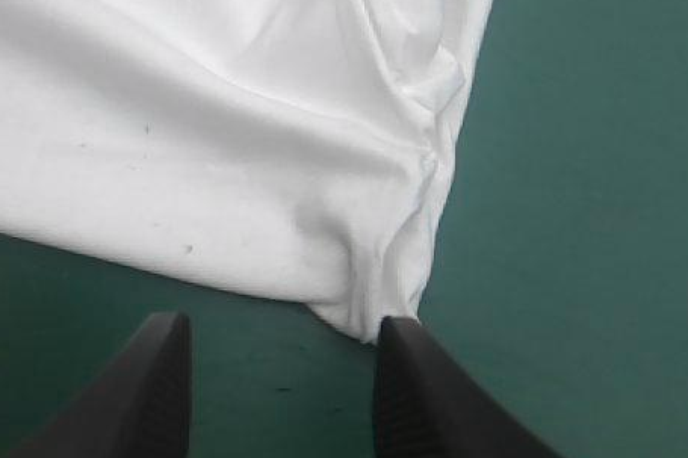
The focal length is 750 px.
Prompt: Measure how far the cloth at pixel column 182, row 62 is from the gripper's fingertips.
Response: About 18.6 cm from the cloth at pixel column 182, row 62.

